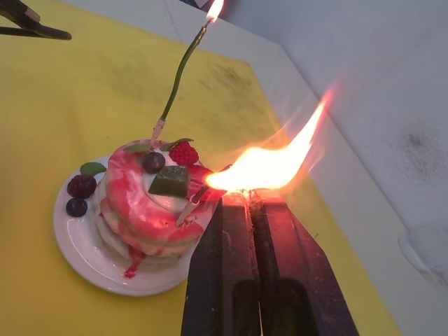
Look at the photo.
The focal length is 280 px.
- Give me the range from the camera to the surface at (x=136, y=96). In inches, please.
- 13.3 inches
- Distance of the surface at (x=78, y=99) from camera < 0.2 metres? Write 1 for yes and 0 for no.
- 0
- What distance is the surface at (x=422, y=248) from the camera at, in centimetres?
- 49.2 centimetres
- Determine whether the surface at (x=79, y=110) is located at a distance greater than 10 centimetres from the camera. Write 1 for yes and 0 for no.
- 1
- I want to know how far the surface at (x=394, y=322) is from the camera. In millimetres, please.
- 348 millimetres
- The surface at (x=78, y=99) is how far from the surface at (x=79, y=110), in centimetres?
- 1.8 centimetres
